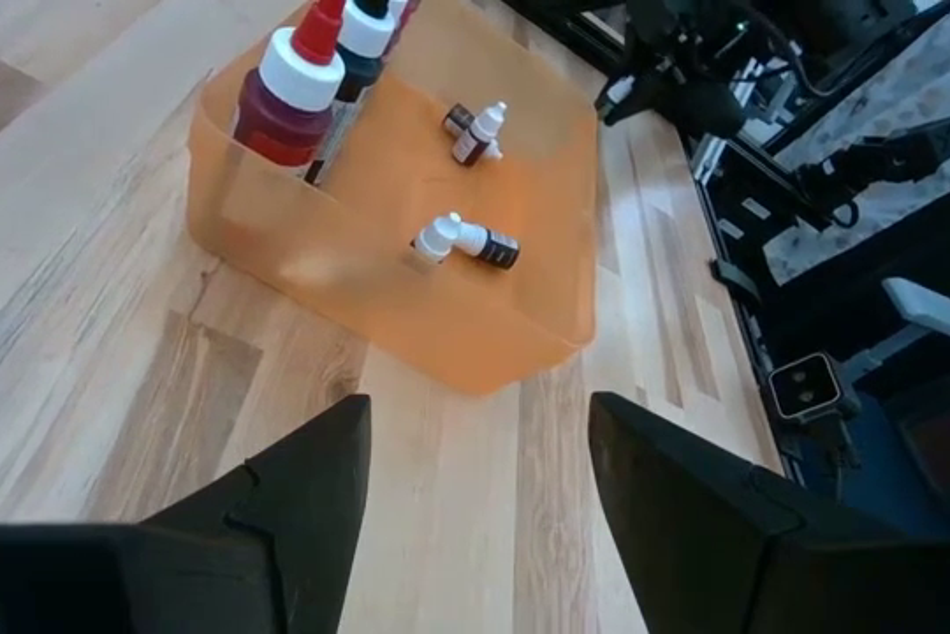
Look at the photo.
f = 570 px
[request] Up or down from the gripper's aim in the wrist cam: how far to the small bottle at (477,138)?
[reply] 4.1 cm up.
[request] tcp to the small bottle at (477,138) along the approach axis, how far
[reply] 30.7 cm.
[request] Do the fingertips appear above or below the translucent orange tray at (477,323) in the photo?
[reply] Below.
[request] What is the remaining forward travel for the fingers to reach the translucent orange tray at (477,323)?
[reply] 12.9 cm.
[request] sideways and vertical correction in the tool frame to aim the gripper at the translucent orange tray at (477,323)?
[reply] 0.8 cm right, then 2.7 cm down.
